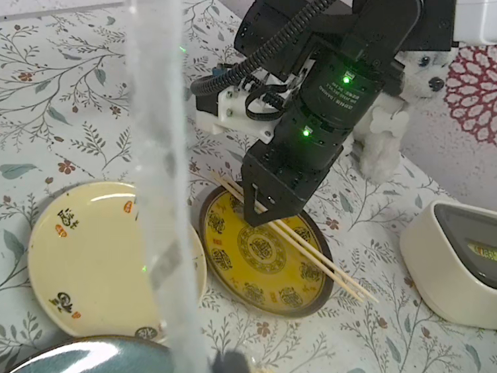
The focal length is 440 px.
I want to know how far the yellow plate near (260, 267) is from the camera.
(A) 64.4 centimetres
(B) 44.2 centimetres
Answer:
B
